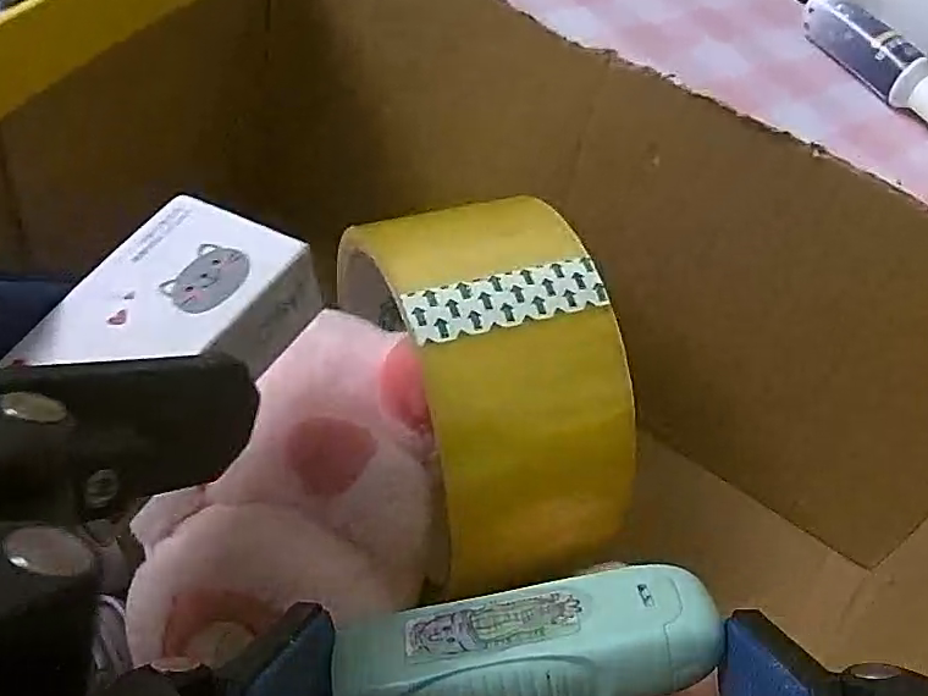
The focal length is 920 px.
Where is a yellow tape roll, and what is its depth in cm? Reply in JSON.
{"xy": [496, 291], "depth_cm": 18.3}
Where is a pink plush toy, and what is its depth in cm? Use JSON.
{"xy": [326, 512], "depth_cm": 17.0}
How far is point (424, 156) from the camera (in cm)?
24.6
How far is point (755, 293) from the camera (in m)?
0.217
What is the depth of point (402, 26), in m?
0.222
